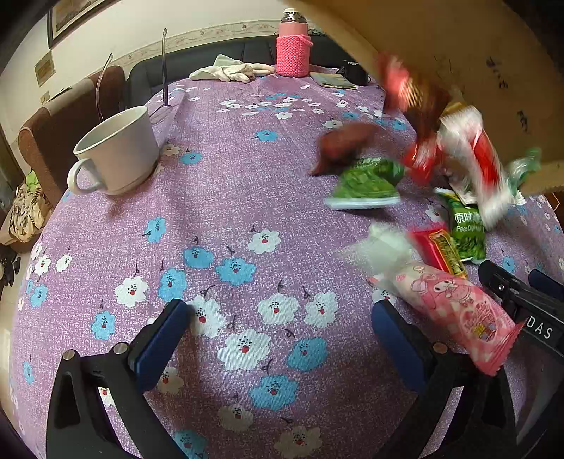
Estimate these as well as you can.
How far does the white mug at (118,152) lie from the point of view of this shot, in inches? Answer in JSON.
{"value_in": 5.3}

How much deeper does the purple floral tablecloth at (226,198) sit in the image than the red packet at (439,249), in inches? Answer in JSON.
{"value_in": 2.0}

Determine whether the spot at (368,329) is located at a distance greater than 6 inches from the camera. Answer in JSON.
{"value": false}

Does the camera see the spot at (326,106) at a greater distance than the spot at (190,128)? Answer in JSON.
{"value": true}

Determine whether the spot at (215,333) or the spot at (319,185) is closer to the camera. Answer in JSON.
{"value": "spot at (215,333)"}

